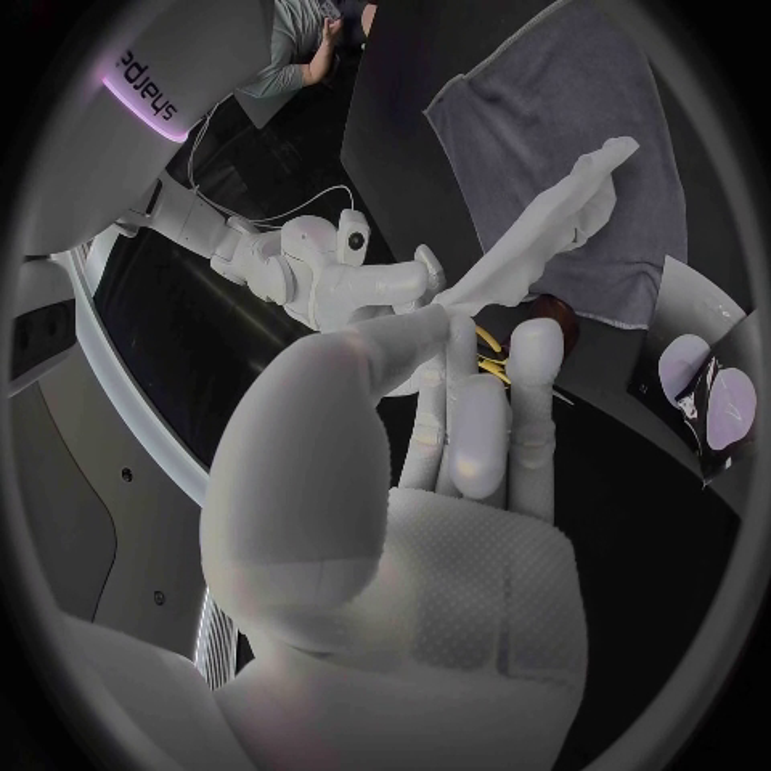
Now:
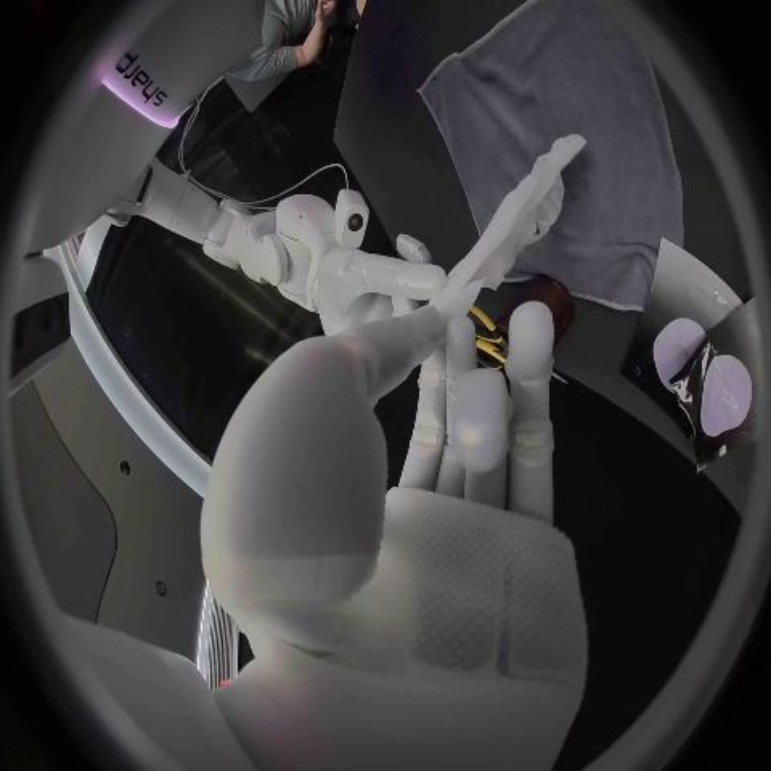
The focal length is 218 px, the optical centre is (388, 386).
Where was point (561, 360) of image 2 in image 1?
[567, 379]
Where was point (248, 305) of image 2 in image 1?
[254, 321]
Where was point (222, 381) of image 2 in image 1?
[226, 395]
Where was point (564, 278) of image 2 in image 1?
[569, 298]
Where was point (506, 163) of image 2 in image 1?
[511, 184]
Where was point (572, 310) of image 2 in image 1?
[577, 331]
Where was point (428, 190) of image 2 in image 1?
[433, 211]
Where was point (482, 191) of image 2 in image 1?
[487, 213]
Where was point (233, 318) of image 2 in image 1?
[239, 333]
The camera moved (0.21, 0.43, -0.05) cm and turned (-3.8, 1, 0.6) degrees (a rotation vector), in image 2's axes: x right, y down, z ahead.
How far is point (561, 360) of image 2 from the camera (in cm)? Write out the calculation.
In image 1: (567, 379)
Lens distortion: too large to triangulate
Depth ≈ 31.3 cm
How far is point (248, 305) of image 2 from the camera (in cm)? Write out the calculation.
In image 1: (254, 321)
Lens distortion: too large to triangulate
Depth ≈ 85.8 cm
